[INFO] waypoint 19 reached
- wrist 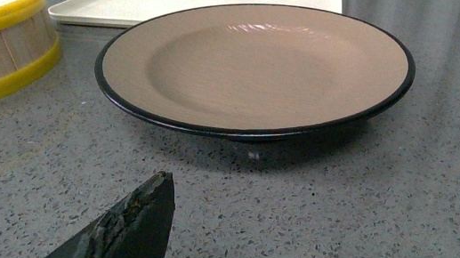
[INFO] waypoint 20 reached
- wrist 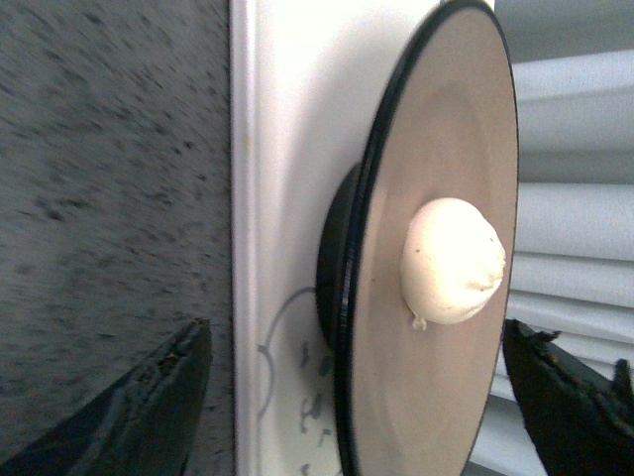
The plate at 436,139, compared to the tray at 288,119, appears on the right side in the image.
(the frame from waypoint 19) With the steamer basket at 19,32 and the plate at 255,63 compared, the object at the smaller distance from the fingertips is the plate.
